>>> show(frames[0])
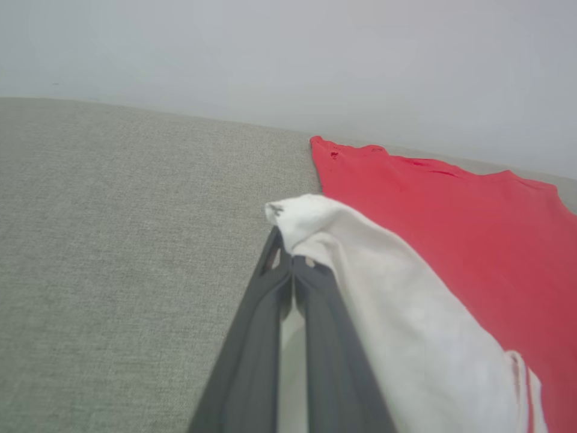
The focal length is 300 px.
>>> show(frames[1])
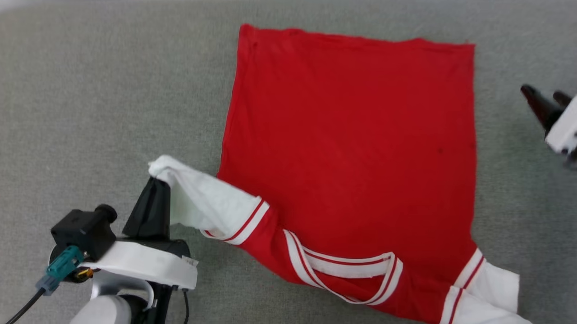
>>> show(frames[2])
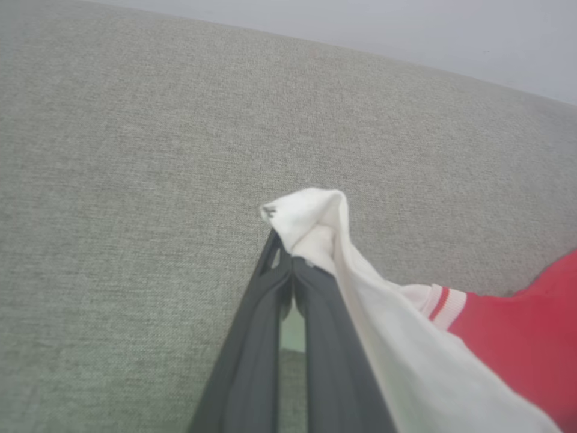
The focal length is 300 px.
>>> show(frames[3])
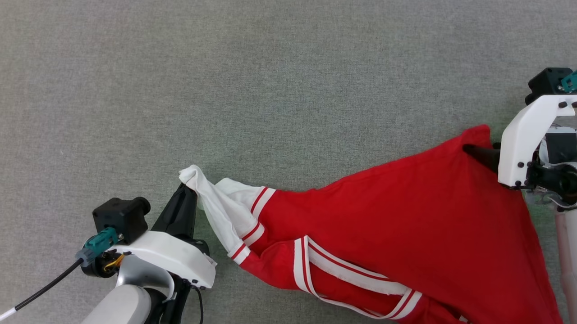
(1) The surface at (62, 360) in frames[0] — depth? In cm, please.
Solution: 16.2cm.
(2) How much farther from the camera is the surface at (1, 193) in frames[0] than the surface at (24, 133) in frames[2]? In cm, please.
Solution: 6.4cm.
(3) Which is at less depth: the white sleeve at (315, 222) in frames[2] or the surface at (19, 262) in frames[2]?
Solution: The white sleeve at (315, 222) in frames[2].
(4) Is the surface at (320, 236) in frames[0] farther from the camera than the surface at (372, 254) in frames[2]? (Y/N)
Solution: N.
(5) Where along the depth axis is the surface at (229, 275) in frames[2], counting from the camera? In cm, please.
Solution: 14.6cm.
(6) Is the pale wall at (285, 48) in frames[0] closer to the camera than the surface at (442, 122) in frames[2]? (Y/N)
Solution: N.
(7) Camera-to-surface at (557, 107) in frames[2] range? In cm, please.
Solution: 32.4cm.
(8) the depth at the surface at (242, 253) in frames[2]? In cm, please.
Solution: 15.2cm.
